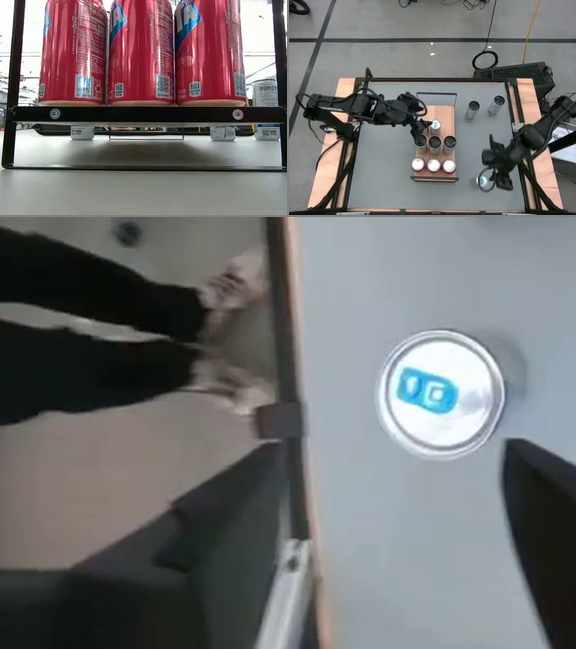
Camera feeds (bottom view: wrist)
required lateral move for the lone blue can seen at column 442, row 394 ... right
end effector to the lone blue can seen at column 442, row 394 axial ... 9.9 cm
